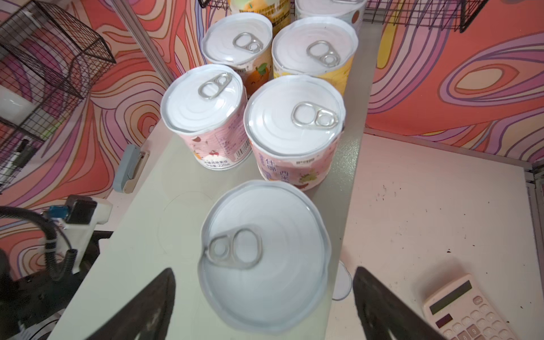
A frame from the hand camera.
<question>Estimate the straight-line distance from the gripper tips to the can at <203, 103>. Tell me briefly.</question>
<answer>The can at <203, 103> sits 13.6 centimetres from the gripper's fingertips.</answer>
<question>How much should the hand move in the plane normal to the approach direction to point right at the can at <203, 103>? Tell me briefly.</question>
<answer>It's 4.8 centimetres to the left and 6.1 centimetres up.</answer>
